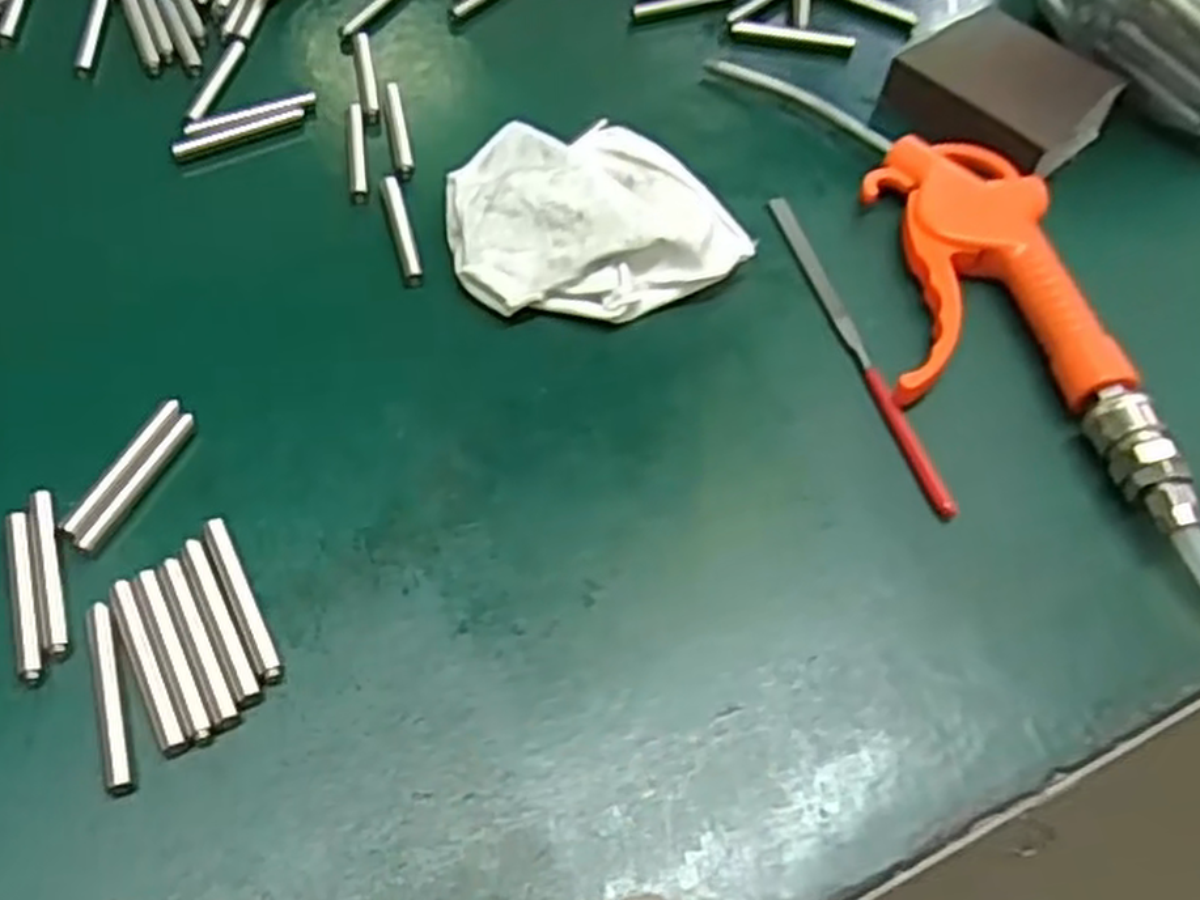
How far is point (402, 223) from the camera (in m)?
0.41
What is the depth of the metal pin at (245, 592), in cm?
31.9
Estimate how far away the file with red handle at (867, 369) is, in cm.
38.9
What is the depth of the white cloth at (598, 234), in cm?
40.4
